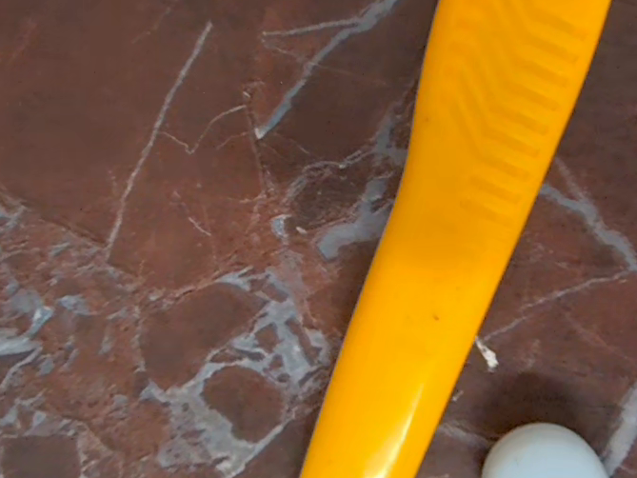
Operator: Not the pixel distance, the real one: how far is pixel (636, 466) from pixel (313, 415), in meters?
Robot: 0.077
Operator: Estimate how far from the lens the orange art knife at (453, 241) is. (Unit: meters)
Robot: 0.142
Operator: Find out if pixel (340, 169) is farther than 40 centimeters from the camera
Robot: No
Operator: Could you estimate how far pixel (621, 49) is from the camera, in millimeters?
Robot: 150
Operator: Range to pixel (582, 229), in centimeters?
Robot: 15.4
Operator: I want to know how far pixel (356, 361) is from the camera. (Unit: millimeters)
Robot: 150
